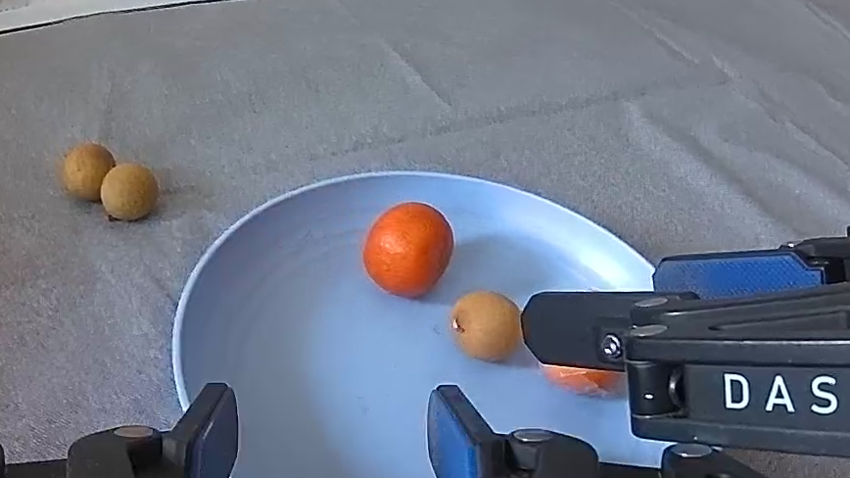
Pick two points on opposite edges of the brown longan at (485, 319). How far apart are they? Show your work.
True size ~ 2.6 cm
Edges: (485, 291), (485, 360)
Size in the image = 360 - 291 = 69 px
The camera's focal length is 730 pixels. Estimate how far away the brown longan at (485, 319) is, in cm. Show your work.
Distance = focal length * true size / size in the image = 730 * 2.6 / 69 = 27.5 cm
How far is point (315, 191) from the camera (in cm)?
30.9
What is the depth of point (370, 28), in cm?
50.5
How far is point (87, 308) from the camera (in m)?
0.279
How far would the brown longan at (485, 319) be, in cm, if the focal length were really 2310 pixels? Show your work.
Distance = focal length * true size / size in the image = 2310 * 2.6 / 69 = 87.0 cm
